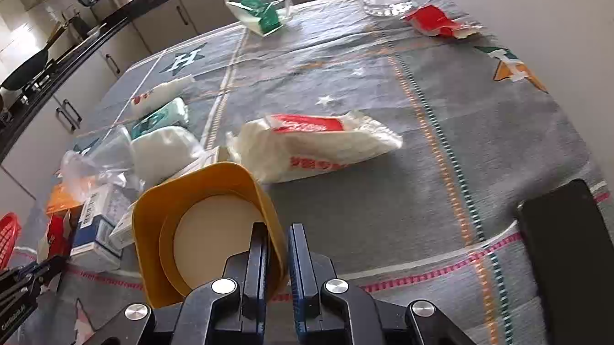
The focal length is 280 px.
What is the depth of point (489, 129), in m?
0.176
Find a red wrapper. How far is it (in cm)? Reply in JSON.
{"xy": [434, 20], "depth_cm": 28.6}
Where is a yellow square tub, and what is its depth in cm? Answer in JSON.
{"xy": [205, 231], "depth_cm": 13.5}
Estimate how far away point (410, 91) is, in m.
0.235
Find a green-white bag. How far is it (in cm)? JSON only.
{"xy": [259, 10], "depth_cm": 44.4}
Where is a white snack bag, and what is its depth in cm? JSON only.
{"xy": [315, 143], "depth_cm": 17.6}
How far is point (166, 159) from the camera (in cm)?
22.8
